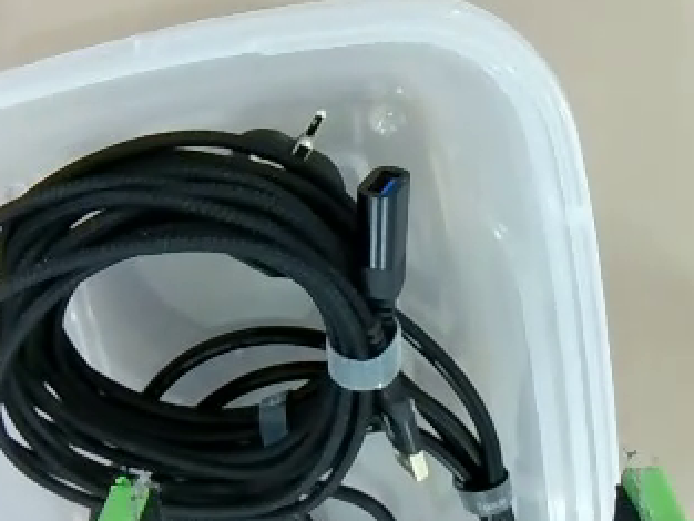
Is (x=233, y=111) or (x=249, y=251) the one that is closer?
(x=249, y=251)

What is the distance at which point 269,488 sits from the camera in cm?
24.3

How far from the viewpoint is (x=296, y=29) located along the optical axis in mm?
160

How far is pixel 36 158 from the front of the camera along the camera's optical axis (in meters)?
0.263

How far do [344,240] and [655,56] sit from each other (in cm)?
13.9

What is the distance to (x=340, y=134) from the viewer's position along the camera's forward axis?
0.893ft

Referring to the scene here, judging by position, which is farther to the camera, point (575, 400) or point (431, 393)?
point (431, 393)

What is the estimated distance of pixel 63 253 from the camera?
210mm

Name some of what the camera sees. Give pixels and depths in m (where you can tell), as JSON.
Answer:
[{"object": "cables", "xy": [240, 406]}, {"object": "bin", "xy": [570, 406], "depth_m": 0.192}]

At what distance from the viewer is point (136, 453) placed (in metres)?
0.244

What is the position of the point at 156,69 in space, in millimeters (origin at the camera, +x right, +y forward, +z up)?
(-40, 161, 40)

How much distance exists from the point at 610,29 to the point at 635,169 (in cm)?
5.3

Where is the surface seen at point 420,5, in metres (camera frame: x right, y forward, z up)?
(0.015, 0.161, 0.053)

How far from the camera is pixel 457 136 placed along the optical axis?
27.3 cm

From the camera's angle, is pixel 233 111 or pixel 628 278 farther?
pixel 628 278

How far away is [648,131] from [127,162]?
0.605 feet

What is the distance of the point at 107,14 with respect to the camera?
0.267 meters

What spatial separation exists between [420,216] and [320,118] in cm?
5.0
